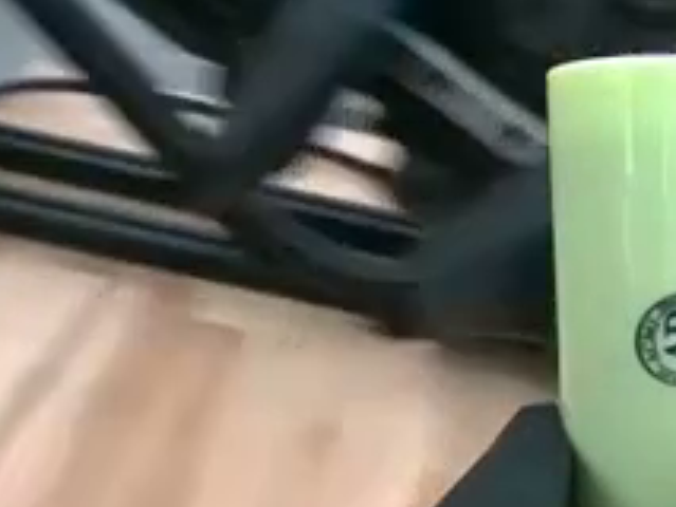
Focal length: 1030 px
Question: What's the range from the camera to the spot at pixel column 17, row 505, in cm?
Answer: The spot at pixel column 17, row 505 sits about 46.1 centimetres away.

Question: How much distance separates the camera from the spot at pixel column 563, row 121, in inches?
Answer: Depth: 3.5 inches.

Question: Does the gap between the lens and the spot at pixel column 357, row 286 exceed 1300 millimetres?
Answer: No.

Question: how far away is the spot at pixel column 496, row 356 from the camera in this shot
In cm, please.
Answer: Close to 55.3 centimetres.

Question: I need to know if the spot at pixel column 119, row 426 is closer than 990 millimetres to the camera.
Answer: Yes.

